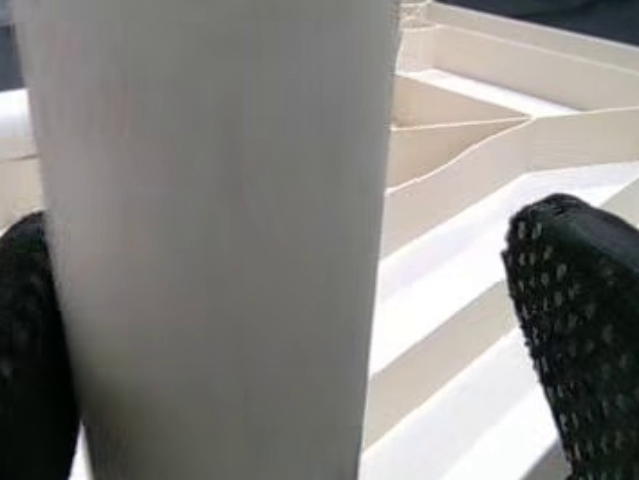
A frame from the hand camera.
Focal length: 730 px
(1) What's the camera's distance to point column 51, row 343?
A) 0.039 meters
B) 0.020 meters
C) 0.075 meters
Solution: C
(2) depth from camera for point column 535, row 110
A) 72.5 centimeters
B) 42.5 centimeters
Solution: B
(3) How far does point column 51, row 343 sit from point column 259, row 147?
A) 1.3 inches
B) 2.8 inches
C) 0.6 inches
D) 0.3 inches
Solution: A
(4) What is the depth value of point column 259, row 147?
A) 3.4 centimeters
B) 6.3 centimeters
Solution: B
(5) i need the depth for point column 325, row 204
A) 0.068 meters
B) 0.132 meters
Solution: A
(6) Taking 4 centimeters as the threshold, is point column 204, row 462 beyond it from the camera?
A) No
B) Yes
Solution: B
